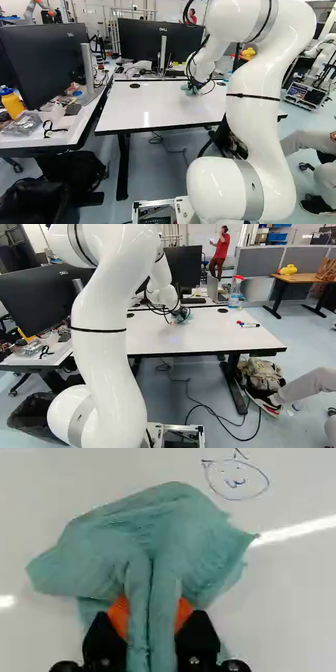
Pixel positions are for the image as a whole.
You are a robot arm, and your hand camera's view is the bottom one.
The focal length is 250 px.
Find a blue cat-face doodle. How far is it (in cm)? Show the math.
Pixel: (236, 479)
Edge pixels: (208, 483), (262, 471)
Size in pixels = √((262 - 208)² + (483 - 471)²) = 55 px
Physical size ≈ 6.0 cm
Distance = focal length × physical size / size in pixels = 250 × 6.0 / 55 = 27.3 cm
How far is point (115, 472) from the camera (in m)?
0.265
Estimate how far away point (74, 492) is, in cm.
25.6
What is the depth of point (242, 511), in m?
0.245
